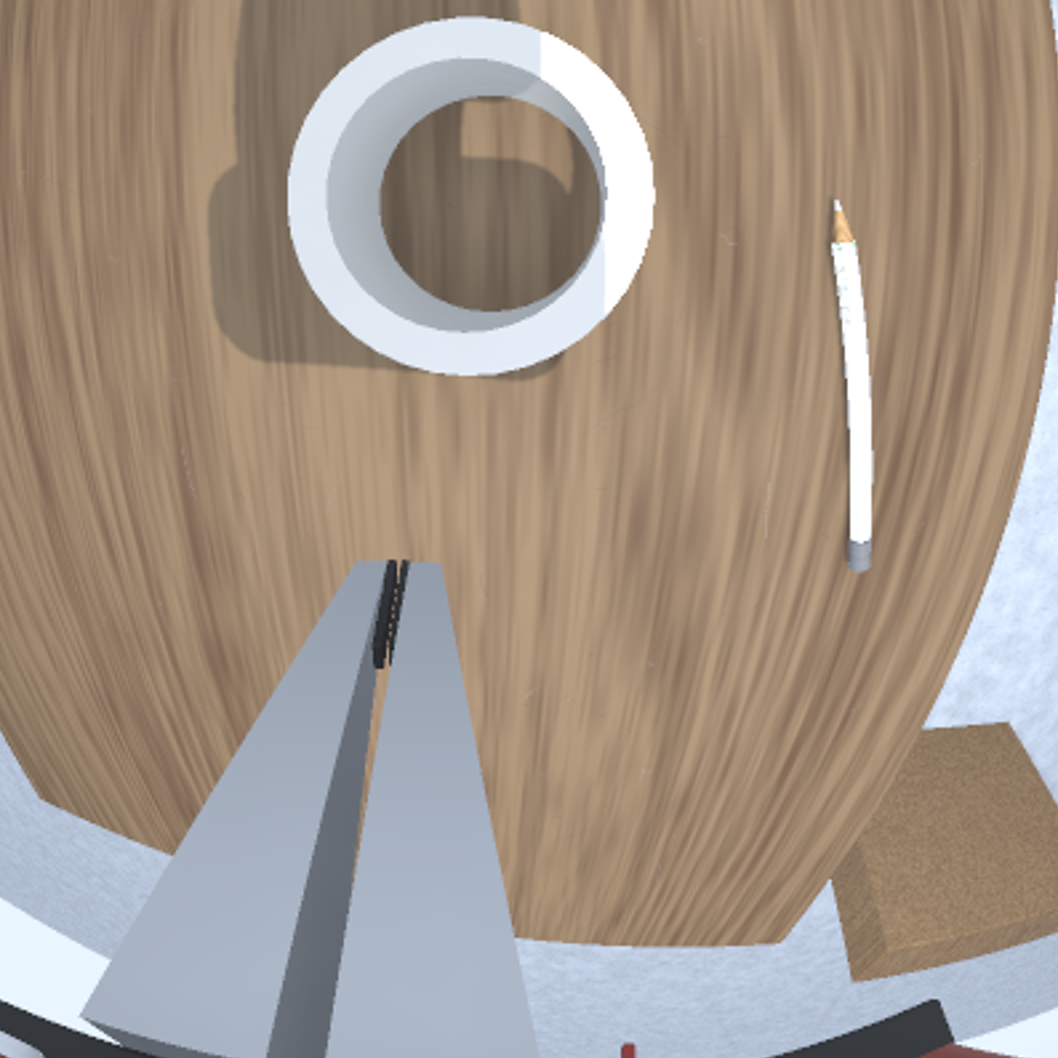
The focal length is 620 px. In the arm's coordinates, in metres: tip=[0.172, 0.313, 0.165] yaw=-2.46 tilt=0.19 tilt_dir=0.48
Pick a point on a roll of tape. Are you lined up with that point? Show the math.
Roll of tape: pixel (366, 145)
Going straight down, the gripper lands at: (494, 396)
Gap right in the image ≈ -0.037 m
Gap up in the image ≈ 0.086 m
Image right, in the arm's axes = (cos(yaw), sin(yaw)) = (cos(-2.46), sin(-2.46)) = (-0.777, -0.630)
Image up, in the arm's axes = (-sin(yaw), cos(yaw)) = (0.630, -0.777)
Move = gap right · image right + gap up · image up = -0.037 · (-0.777, -0.630) + 0.086 · (0.630, -0.777) = (0.083, -0.044) m
New position = tip + move = (0.172, 0.313) + (0.083, -0.044) = (0.255, 0.269) m
Length of the move = √(0.083² + (-0.044)²) = 0.094 m
Lined up (within 0.02 m)? 0.094 ≥ 0.02, so no
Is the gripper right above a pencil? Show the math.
Pencil: pixel (856, 390)
Going straight down, the gripper lands at: (494, 396)
Gap right in the image ≈ 0.130 m
Gap up in the image ≈ 0.017 m
Image right, in the arm's axes = (cos(yaw), sin(yaw)) = (cos(-2.46), sin(-2.46)) = (-0.777, -0.630)
Image up, in the arm's axes = (-sin(yaw), cos(yaw)) = (0.630, -0.777)
Move = gap right · image right + gap up · image up = 0.130 · (-0.777, -0.630) + 0.017 · (0.630, -0.777) = (-0.090, -0.095) m
New position = tip + move = (0.172, 0.313) + (-0.090, -0.095) = (0.082, 0.218) m
Length of the move = √((-0.090)² + (-0.095)²) = 0.131 m
Lined up (within 0.02 m)? 0.131 ≥ 0.02, so no
